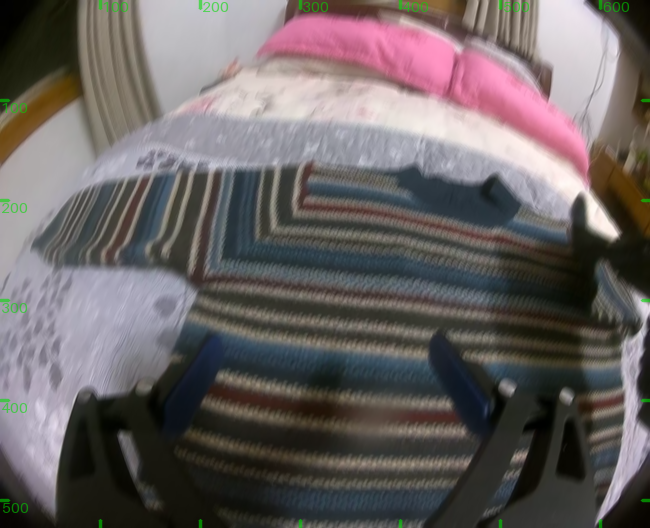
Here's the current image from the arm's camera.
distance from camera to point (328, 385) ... 0.157 metres
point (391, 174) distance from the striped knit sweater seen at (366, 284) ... 0.172 metres
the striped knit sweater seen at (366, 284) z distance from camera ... 0.210 metres
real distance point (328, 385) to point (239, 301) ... 0.097 metres
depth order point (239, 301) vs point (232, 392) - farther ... point (239, 301)
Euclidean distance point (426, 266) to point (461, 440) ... 0.158 metres
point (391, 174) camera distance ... 0.302 metres
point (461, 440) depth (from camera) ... 0.127 metres
